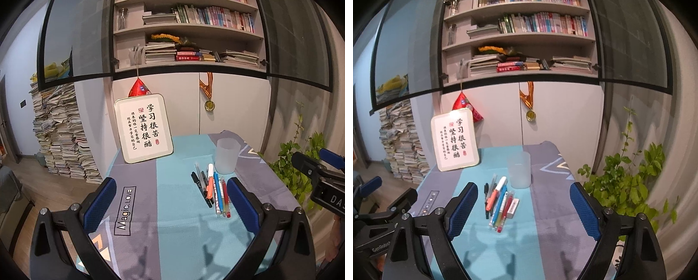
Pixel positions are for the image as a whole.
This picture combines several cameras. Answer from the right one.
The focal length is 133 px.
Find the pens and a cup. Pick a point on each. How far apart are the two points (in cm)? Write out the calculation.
Pens: pixel (498, 203), depth ~ 32.4 cm
Cup: pixel (519, 170), depth ~ 36.4 cm
Gap in the image plane ~ 10.1 cm
Depth gap = 36.4 - 32.4 = 4.0 cm
Total distance = sqrt(gap in the image plane**2 + depth gap**2) = sqrt(10.1**2 + 4.0**2) = 10.9 cm
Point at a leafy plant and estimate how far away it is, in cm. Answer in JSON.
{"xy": [631, 185], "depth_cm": 44.2}
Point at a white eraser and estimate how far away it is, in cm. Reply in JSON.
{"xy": [513, 205], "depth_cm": 32.4}
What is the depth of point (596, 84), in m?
0.68
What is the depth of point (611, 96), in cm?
69.2
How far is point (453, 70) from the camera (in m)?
0.69
